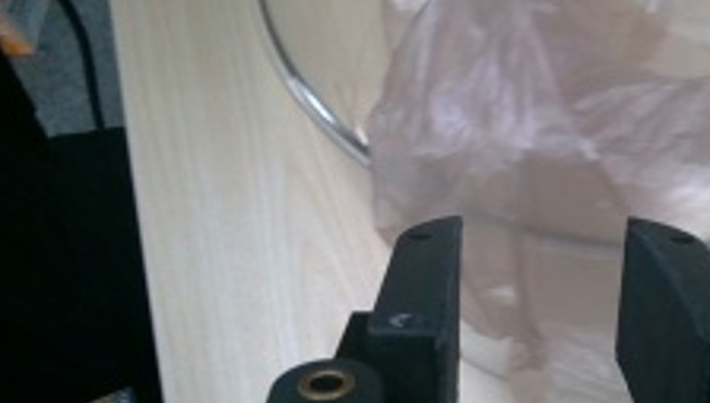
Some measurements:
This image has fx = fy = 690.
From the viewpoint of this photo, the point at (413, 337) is 7.5 cm away.
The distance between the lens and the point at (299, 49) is 35.1 cm.
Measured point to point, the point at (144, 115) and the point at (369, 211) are 12.1 cm apart.
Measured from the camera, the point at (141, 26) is 37.5 cm away.
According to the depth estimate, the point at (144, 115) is 34.7 cm from the camera.
